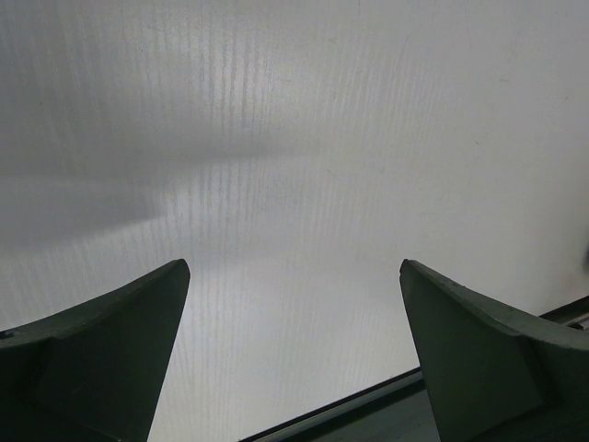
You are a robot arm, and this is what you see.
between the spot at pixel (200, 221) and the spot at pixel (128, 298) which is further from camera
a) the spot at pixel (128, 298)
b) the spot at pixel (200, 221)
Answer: b
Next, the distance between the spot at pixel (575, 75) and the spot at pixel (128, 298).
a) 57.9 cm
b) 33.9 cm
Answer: b
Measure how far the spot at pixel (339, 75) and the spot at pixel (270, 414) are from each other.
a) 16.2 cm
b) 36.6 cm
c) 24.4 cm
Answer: c
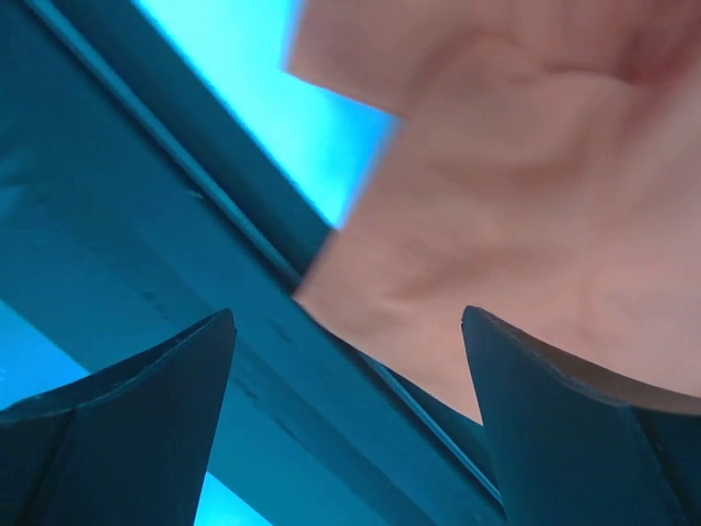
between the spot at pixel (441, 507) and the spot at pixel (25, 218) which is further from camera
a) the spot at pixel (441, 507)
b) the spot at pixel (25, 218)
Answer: a
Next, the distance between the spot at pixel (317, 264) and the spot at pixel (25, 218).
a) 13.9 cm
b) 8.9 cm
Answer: a
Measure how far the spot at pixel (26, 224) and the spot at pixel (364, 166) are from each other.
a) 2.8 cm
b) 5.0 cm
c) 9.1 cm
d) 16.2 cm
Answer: d
